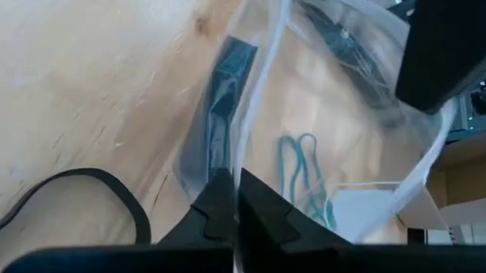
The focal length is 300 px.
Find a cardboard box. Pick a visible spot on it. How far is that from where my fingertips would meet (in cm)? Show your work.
Where the fingertips would meet: at (234, 183), depth ≈ 10.9 cm
Cardboard box: at (460, 199), depth ≈ 37.0 cm
Ahead = object depth - fingertip depth = 37.0 - 10.9 = 26.1 cm
Right of the fingertips ≈ 30.5 cm
Down from the fingertips ≈ 6.5 cm
Total distance = √(ahead² + right² + down²) = √(26.1² + 30.5² + 6.5²) = 40.7 cm
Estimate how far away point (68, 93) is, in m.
0.160
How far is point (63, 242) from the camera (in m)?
0.145
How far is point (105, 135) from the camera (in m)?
0.169
